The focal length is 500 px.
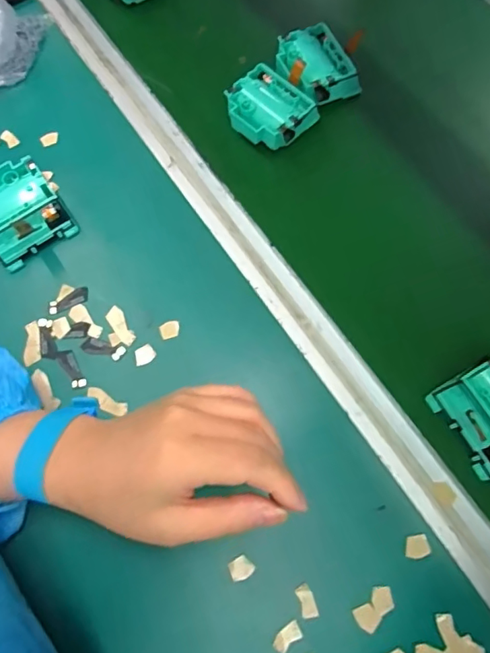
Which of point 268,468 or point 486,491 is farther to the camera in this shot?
point 486,491

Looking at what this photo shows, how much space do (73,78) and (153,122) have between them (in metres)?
0.112

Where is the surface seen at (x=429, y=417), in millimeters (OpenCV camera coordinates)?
(187, 88, 542)

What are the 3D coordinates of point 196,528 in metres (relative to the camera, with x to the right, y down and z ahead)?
(-0.027, 0.107, 0.288)

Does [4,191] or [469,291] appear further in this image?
[469,291]

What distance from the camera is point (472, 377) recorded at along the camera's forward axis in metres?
0.403

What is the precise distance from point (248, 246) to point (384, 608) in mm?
295

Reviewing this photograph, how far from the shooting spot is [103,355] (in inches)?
16.72

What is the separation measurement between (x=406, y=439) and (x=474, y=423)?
2.01 inches

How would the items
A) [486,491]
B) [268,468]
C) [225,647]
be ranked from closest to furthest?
[268,468], [225,647], [486,491]

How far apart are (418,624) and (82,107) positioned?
53.2 centimetres

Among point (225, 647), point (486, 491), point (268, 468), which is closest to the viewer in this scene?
point (268, 468)

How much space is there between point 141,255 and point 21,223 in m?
0.107

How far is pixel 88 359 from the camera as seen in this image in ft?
1.389

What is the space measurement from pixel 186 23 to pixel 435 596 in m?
0.598

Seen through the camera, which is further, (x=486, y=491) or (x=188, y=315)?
(x=486, y=491)

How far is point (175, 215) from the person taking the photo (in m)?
0.459

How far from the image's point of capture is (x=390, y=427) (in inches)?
16.41

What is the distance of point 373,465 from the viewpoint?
1.353 ft

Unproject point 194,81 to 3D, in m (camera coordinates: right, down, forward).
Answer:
(-0.056, -0.270, 0.513)

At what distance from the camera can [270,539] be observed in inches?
15.81

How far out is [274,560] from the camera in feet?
1.303

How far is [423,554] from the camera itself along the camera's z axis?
39.8 cm
